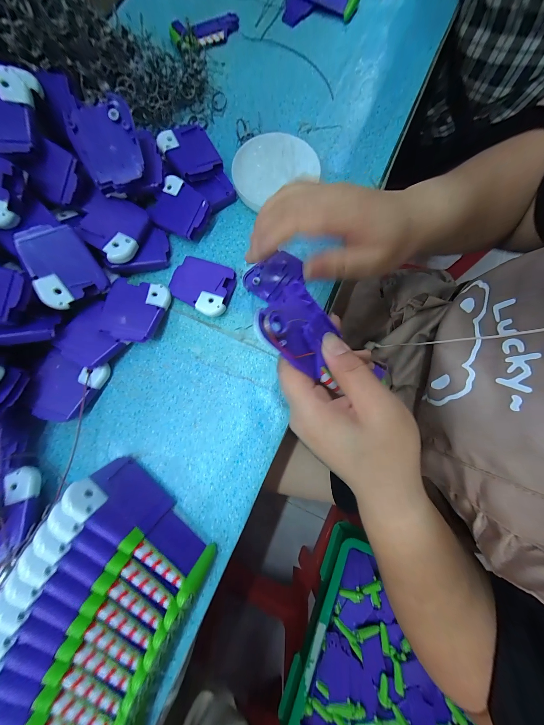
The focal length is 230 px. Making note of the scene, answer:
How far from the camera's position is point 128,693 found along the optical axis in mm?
151

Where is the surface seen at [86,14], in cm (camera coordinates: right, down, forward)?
(-16.4, -30.9, 20.4)

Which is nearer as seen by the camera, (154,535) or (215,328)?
(154,535)

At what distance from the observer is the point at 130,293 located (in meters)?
0.221

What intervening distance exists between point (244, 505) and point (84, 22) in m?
0.454

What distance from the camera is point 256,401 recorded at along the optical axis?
222 millimetres

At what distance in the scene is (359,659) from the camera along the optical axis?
0.388m

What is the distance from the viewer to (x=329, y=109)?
0.279 m

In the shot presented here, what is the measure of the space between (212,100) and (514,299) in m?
0.378

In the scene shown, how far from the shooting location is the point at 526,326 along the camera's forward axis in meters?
0.164

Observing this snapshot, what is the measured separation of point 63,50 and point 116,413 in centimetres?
32.7

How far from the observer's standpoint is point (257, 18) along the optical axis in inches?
11.79

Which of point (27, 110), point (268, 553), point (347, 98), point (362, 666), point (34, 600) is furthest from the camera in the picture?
point (268, 553)

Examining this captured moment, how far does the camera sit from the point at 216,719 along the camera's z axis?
366mm

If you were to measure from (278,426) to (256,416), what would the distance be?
23mm

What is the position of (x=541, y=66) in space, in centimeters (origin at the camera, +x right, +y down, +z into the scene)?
(38.0, -41.9, 32.5)

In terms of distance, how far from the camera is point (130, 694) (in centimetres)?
14.9

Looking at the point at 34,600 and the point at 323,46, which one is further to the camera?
the point at 323,46

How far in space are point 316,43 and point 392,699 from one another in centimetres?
98.5

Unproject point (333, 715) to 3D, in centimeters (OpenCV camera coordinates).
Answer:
(9.9, 56.4, 36.7)

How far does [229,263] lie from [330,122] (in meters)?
0.217

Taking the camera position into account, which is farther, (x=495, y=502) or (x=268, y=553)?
(x=268, y=553)

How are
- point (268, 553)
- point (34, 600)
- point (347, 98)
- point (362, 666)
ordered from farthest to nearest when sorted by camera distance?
point (268, 553), point (362, 666), point (347, 98), point (34, 600)
